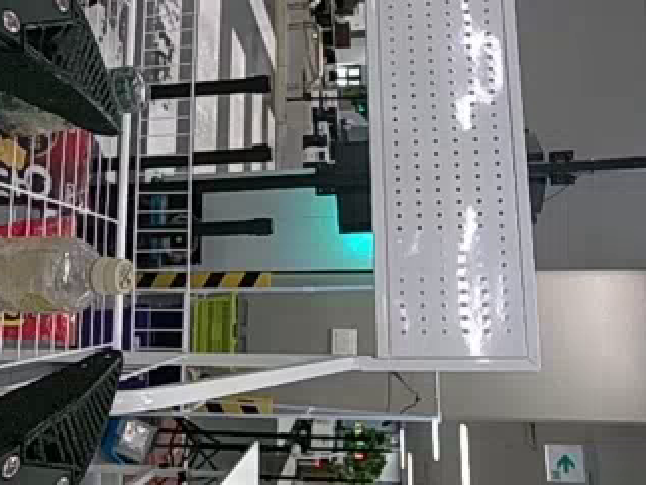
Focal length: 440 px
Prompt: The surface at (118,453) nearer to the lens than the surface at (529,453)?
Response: yes

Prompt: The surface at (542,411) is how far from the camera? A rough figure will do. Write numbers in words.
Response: two hundred seven centimetres

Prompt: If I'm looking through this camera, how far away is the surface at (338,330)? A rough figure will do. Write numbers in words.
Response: two hundred thirteen centimetres

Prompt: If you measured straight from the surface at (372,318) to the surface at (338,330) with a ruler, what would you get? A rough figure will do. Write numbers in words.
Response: eighteen centimetres

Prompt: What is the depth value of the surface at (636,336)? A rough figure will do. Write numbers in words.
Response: two hundred six centimetres

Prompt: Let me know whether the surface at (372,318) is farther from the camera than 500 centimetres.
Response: no

